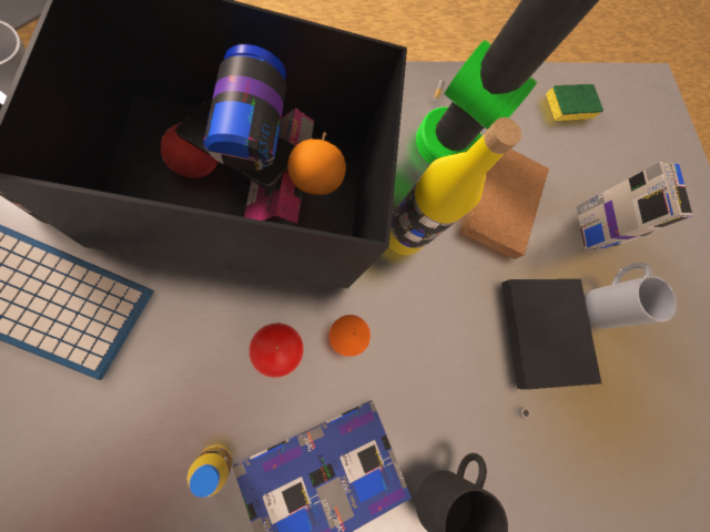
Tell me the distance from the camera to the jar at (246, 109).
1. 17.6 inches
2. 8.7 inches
1
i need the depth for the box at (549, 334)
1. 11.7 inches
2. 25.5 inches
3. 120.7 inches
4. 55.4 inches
2
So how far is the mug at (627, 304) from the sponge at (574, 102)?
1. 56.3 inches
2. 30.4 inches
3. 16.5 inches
3
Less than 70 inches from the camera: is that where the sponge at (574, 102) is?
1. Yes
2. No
1
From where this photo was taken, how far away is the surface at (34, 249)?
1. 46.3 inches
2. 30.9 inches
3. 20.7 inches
3
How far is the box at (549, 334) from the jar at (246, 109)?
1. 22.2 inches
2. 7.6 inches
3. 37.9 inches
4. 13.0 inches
1
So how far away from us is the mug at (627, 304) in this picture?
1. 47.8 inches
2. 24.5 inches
2
